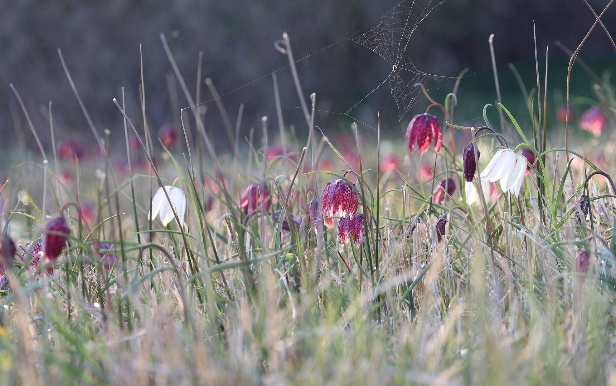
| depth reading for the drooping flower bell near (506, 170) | 567 millimeters |
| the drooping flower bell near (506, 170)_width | 36 millimeters |
